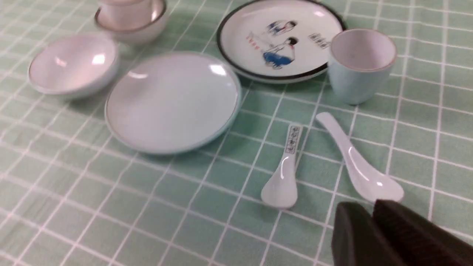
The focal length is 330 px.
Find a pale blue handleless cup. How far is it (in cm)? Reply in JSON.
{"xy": [362, 59], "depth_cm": 41.5}
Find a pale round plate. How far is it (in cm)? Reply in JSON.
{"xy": [173, 103], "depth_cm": 46.1}
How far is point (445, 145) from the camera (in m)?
0.39
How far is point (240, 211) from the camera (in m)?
0.37
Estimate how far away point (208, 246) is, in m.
0.35
